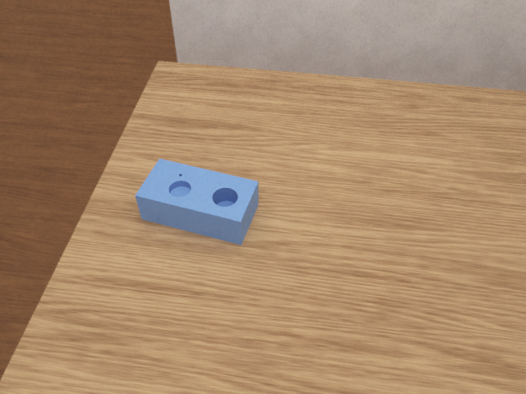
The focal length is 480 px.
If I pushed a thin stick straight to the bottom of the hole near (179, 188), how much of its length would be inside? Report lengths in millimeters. 11
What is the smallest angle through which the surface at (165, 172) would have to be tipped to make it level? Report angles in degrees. 0
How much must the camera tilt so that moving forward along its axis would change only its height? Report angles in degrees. 42
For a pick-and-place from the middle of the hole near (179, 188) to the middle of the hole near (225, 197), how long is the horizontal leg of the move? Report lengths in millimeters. 62
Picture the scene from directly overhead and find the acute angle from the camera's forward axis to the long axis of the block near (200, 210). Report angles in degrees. 73
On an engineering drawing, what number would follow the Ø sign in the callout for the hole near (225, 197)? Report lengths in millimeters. 33
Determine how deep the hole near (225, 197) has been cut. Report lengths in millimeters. 26
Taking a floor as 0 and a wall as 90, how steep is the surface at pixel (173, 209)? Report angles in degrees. 89
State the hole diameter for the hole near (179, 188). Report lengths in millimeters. 29
